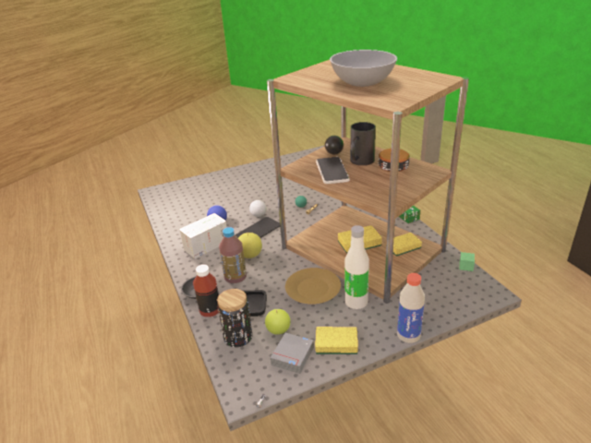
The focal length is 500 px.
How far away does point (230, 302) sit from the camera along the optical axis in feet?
3.756

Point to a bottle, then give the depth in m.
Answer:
(411, 310), 1.127 m

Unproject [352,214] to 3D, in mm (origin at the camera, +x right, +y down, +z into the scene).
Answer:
(189, -23, 1644)

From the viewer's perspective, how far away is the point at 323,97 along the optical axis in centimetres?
115.4

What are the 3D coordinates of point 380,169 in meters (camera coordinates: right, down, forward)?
(0.236, -0.144, 1.361)

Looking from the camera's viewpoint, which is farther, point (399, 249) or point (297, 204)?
point (297, 204)

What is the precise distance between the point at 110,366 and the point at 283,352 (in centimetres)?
130.1

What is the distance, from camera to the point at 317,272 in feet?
4.621

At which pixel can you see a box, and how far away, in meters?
(203, 235), 1.504 meters

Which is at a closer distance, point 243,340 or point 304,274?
point 243,340

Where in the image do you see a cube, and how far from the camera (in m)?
[466,261], 1.377 m

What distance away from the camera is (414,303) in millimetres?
1115

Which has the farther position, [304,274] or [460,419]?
[460,419]

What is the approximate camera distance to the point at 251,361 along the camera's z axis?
1166 millimetres

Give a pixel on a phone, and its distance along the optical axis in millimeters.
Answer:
(332, 170), 1354 millimeters

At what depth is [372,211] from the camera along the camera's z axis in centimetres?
120.2

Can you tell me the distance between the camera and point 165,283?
2.603 metres

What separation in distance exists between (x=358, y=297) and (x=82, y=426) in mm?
1299

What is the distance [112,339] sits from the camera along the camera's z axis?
2291 mm

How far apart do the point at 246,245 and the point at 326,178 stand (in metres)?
0.324

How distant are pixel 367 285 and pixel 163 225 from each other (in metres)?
0.767
